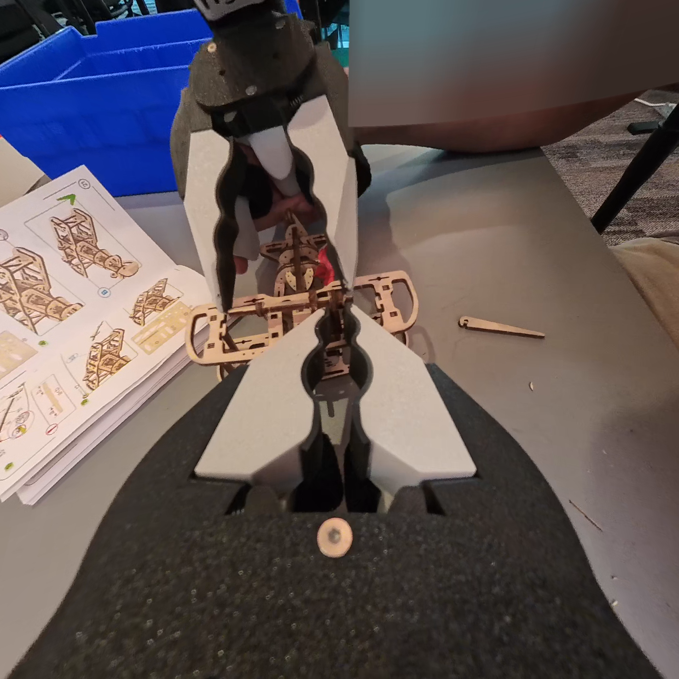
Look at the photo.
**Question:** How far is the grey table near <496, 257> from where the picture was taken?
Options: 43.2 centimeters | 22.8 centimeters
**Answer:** 22.8 centimeters

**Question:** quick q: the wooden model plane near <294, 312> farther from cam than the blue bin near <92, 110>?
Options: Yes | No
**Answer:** No

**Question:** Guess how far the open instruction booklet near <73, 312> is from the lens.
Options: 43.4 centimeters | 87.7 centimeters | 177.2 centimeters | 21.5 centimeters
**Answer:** 21.5 centimeters

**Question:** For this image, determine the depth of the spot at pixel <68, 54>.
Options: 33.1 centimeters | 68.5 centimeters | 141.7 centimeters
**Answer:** 33.1 centimeters

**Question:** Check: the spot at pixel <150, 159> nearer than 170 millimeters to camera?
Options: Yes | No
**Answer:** No

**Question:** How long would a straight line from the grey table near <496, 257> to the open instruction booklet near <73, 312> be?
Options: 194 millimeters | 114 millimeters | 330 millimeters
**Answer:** 330 millimeters

